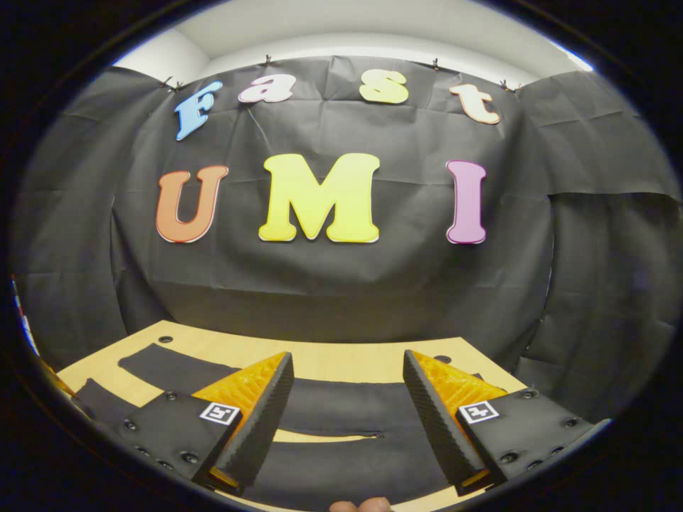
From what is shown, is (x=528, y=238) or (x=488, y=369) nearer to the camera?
(x=488, y=369)

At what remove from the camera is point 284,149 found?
64.7cm

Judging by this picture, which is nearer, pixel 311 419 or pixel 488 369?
pixel 311 419

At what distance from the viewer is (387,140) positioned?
0.641 meters

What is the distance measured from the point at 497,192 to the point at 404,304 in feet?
1.851

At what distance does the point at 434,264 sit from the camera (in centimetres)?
69.0

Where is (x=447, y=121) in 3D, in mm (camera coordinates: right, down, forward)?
(375, -557, 633)

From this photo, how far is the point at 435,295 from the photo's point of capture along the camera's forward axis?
2.314ft

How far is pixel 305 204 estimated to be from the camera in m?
0.659

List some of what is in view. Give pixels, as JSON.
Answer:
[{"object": "jeans", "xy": [332, 411]}, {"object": "table", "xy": [346, 353]}]

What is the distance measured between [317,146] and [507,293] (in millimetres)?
882

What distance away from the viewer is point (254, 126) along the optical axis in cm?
63.5

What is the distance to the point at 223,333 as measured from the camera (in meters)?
0.632

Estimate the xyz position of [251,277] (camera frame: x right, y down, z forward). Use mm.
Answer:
(-281, 75, 677)

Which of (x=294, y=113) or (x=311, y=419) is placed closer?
(x=311, y=419)

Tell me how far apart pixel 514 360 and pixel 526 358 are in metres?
0.067

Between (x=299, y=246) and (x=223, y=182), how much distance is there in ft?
1.144

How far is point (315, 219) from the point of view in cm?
66.4
